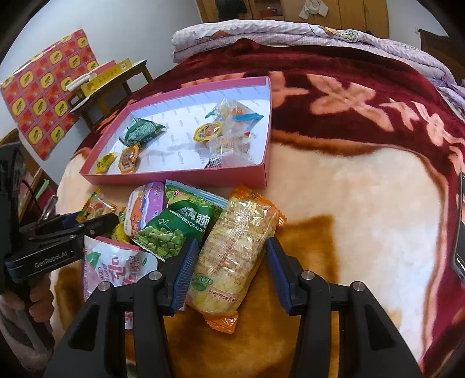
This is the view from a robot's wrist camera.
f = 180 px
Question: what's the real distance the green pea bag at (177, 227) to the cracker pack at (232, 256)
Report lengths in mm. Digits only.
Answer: 45

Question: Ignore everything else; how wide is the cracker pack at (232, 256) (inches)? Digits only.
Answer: 1.5

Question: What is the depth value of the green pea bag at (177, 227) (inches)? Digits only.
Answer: 4.9

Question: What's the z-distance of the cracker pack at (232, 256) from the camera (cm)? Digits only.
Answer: 10.7

